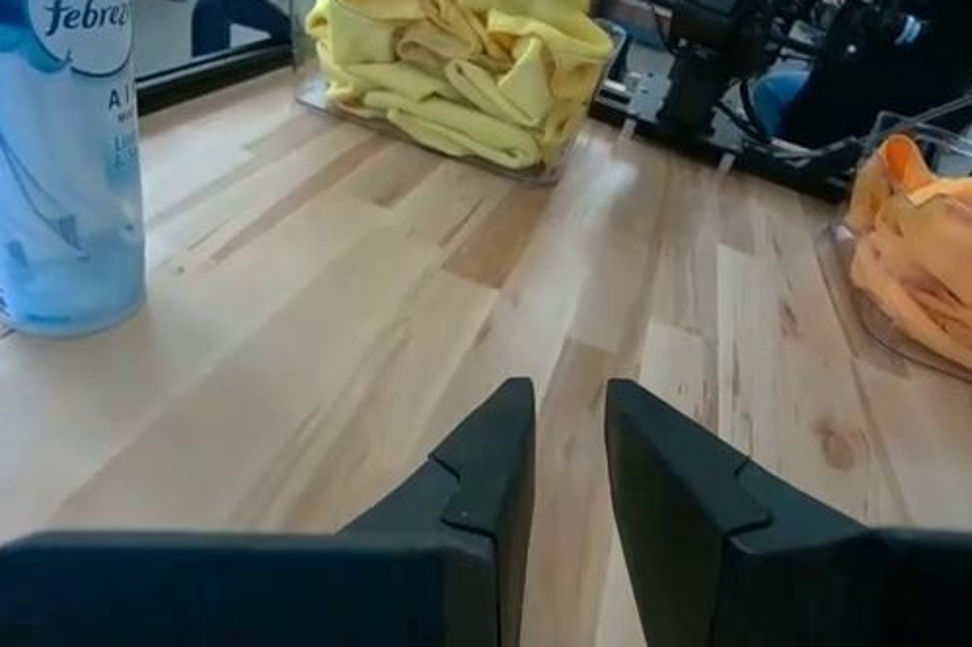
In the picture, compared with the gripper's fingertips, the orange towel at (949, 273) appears higher.
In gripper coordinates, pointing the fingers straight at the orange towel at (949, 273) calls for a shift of 272 mm to the right and 68 mm down.
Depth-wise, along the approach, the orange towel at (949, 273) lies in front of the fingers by 297 mm.
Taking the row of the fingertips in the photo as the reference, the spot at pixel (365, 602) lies below it.
